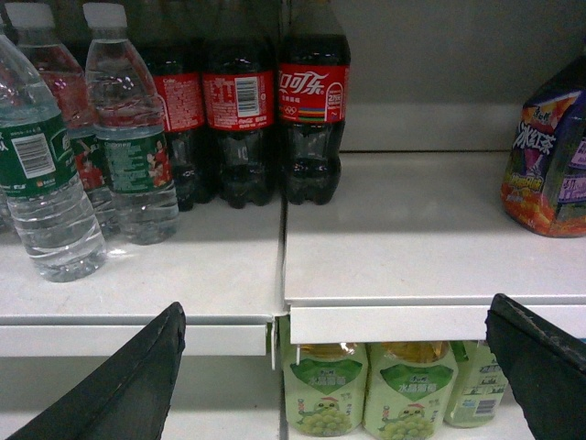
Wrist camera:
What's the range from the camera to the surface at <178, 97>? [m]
The surface at <178, 97> sits 0.378 meters from the camera.
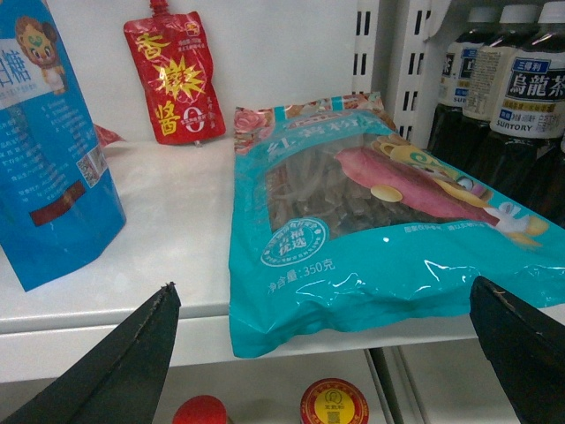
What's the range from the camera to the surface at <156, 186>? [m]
The surface at <156, 186> sits 0.357 meters from the camera.
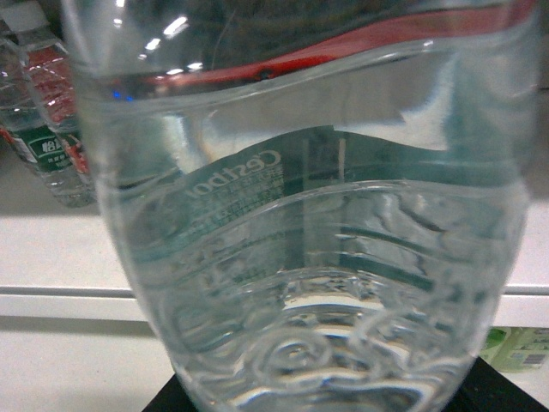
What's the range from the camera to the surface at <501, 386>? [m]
The surface at <501, 386> sits 0.068 meters from the camera.
